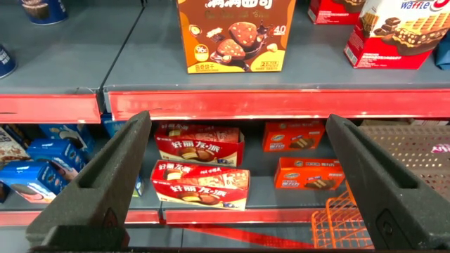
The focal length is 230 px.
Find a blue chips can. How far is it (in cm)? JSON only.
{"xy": [46, 11], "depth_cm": 39.4}
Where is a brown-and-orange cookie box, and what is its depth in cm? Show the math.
Location: (197, 185)
Edges: (150, 179), (247, 190)
Apparent span = √((247 - 150)² + (190 - 179)²) = 98 px
Real span ≈ 22.0 cm
Distance from the camera = focal length · real span / apparent span = 230 · 22.0 / 98 = 51.6 cm
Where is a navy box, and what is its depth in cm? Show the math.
Location: (55, 151)
Edges: (51, 165), (66, 140)
Apparent span = √((66 - 51)² + (165 - 140)²) = 29 px
Real span ≈ 6.7 cm
Distance from the camera = focal length · real span / apparent span = 230 · 6.7 / 29 = 53.1 cm
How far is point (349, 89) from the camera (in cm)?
30.5
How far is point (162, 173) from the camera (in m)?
0.523
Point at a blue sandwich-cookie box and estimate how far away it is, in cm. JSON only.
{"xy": [72, 132], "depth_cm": 58.7}
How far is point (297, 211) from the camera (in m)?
0.596
